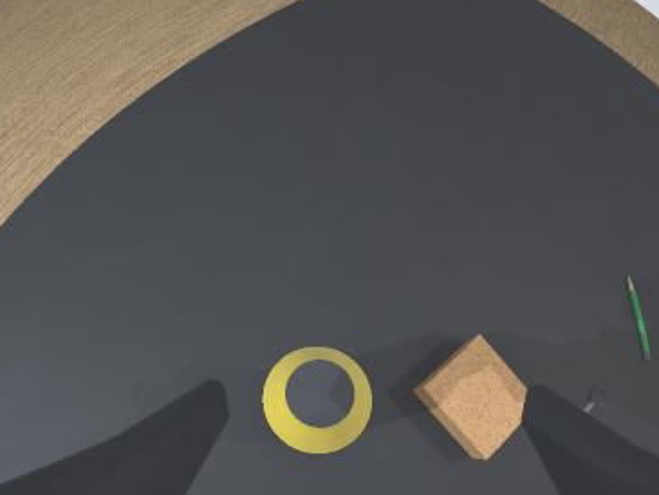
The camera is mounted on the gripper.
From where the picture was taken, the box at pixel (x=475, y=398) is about 30 centimetres away.
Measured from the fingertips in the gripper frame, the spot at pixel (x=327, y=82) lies 6 centimetres to the left, 20 centimetres up and 39 centimetres forward.
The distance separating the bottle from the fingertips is 5 centimetres.
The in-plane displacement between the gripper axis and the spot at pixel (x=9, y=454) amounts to 35 centimetres to the left and 16 centimetres down.
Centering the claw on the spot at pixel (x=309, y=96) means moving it 8 centimetres to the left and 18 centimetres up.
